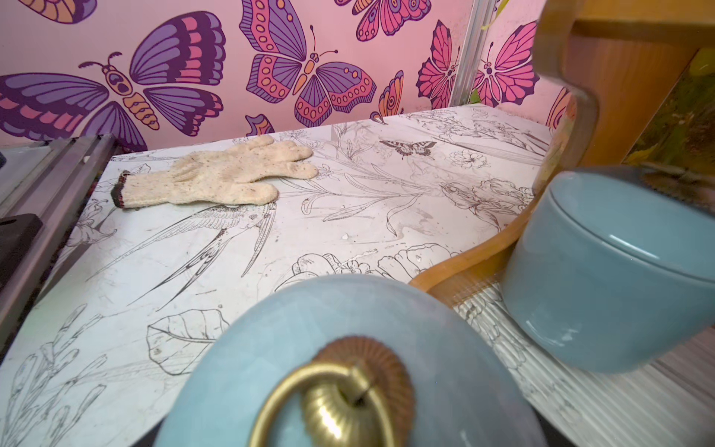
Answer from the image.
Required end-effector translation to the glove @ (x=216, y=178) (centimeters)? Round it. Number only. Use signs: + is right and up and forward. -15, 0, 21
